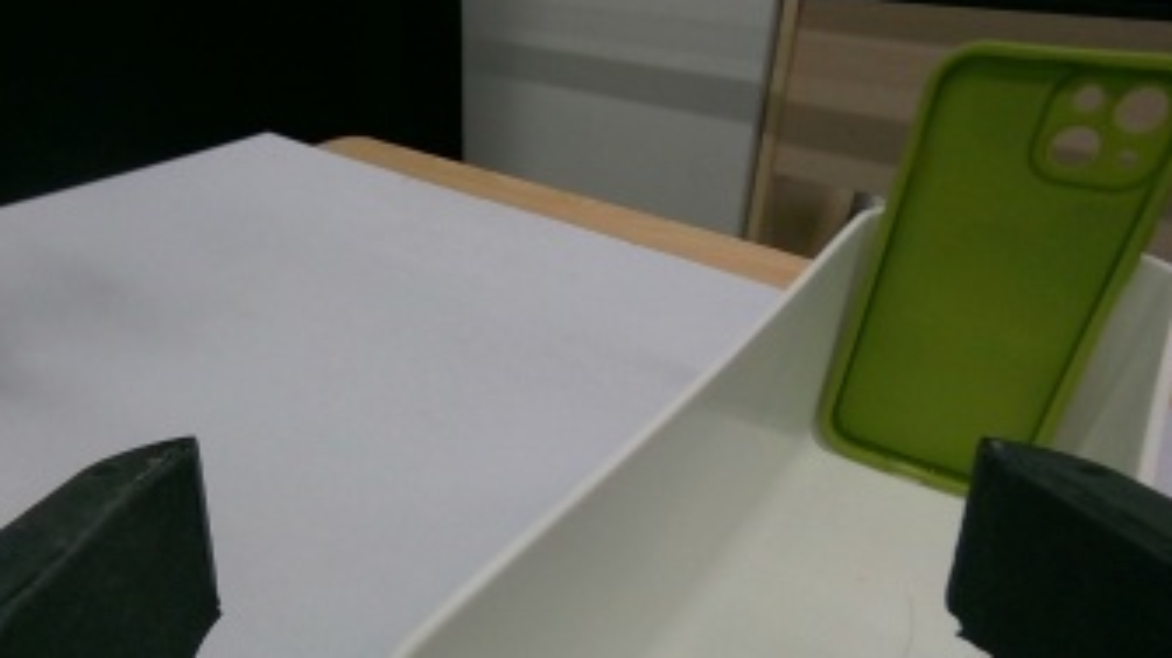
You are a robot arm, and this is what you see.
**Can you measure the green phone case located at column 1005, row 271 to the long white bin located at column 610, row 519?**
Around 18.9 centimetres

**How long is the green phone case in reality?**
Around 15.3 centimetres

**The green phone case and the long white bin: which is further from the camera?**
The green phone case

